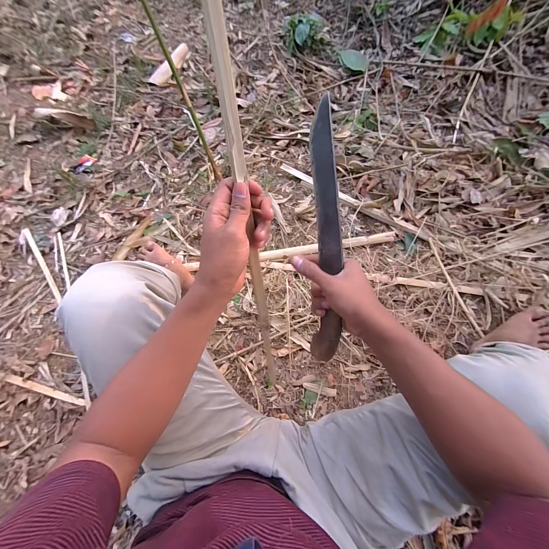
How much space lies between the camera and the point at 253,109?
1123 millimetres

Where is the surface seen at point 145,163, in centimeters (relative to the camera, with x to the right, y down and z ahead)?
(-54.0, -46.6, 101.0)

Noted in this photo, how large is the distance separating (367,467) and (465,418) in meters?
0.165

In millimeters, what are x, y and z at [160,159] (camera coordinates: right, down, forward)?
(-483, -486, 1016)

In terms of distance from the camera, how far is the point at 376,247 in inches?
30.77

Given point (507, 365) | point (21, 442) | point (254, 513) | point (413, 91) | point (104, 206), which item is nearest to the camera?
point (254, 513)

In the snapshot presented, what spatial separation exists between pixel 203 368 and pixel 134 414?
140 millimetres

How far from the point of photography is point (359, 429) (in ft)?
1.236

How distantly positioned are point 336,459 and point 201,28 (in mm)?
2191

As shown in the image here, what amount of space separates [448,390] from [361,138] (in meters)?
1.017

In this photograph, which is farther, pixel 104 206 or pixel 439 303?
pixel 104 206

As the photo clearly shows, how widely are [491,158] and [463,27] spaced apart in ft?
2.694

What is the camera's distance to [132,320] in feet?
1.022

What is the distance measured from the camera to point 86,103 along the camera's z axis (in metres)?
1.201

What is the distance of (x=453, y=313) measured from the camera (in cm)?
67.6

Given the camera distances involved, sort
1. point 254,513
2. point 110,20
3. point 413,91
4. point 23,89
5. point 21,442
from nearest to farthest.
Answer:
point 254,513
point 21,442
point 413,91
point 23,89
point 110,20

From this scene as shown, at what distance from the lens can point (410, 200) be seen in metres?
0.850

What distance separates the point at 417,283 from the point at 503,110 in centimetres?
95.0

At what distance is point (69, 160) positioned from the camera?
104.3 centimetres

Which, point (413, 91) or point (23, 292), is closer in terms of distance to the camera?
point (23, 292)

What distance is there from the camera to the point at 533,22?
112.6cm

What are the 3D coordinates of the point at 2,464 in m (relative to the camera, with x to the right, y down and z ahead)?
(-0.642, 0.448, 0.567)

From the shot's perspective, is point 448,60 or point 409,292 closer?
point 409,292
